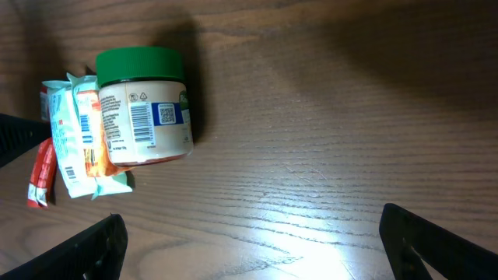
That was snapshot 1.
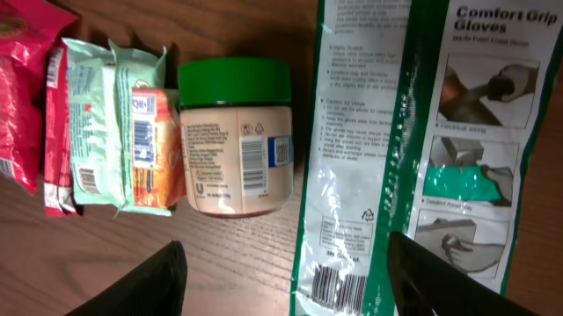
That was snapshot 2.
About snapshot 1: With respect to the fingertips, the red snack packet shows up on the left side of the frame.
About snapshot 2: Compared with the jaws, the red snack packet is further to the left in the image.
